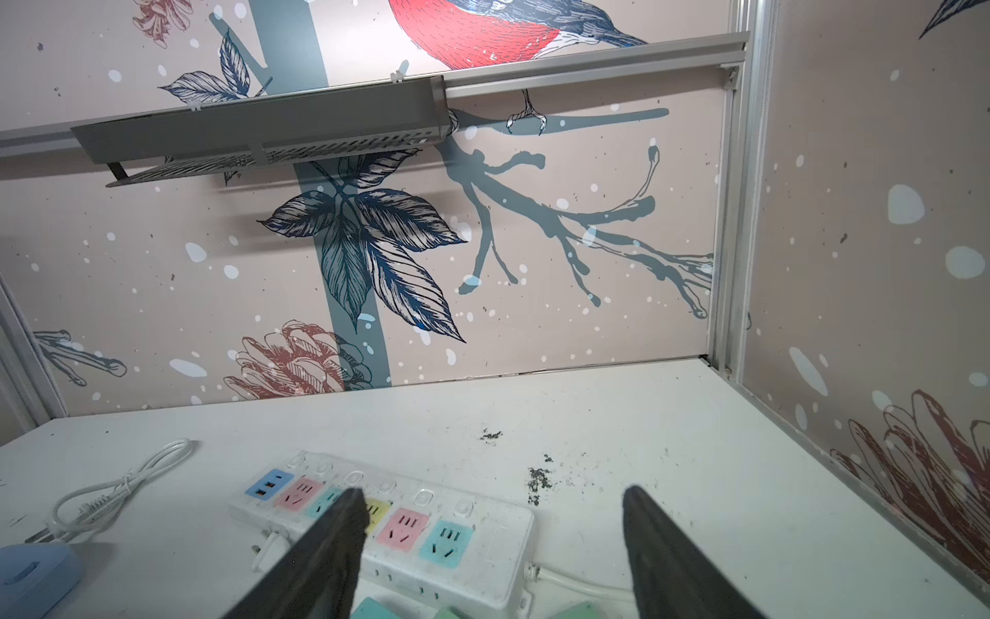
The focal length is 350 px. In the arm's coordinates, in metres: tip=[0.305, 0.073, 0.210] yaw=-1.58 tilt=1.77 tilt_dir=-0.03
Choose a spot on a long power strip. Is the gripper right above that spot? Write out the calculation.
Long power strip: pixel (482, 557)
Where the gripper would land: below the image
Gap right in the image ≈ -0.021 m
Gap up in the image ≈ 0.128 m
Image right, in the arm's axes = (cos(yaw), sin(yaw)) = (cos(-1.58), sin(-1.58)) = (-0.009, -1.000)
Image up, in the arm's axes = (-sin(yaw), cos(yaw)) = (1.000, -0.009)
Move = gap right * image right + gap up * image up = -0.021 * (-0.009, -1.000) + 0.128 * (1.000, -0.009) = (0.128, 0.020) m
Goal = tip + move = (0.305, 0.073) + (0.128, 0.020) = (0.433, 0.093) m
Length of the move = sqrt(0.128^2 + 0.020^2) = 0.130 m
Lined up (within 0.02 m)? 0.130 >= 0.02, so no
